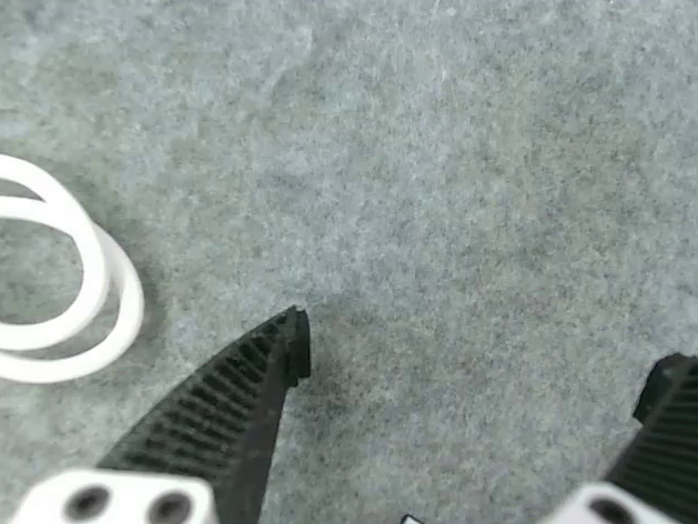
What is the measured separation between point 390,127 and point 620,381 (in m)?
0.097

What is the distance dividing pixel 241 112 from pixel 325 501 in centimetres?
10.3

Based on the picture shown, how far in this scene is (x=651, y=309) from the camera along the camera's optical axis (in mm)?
147

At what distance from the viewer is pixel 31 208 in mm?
118

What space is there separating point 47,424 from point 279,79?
104 mm

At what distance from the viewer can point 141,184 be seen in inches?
5.02

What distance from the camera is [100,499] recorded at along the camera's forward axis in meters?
0.072

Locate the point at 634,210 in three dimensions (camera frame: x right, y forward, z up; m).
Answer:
(0.082, 0.147, 0.015)

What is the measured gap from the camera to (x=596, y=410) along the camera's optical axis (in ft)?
0.468

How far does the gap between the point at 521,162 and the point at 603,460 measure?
0.283ft

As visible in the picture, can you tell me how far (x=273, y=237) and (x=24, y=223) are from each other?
6.0 centimetres

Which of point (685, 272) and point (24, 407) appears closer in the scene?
point (24, 407)

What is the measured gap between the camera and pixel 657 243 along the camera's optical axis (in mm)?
148

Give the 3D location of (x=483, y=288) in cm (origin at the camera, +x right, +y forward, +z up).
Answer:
(3.7, 13.9, -0.7)

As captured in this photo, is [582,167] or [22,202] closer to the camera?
[22,202]

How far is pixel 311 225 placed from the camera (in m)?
0.133

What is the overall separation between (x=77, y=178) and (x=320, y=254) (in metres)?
0.063

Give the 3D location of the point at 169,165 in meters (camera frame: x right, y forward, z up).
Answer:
(-0.046, 0.129, 0.025)

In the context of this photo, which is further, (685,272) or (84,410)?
(685,272)

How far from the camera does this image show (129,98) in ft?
0.419

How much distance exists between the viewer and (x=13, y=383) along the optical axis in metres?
0.122
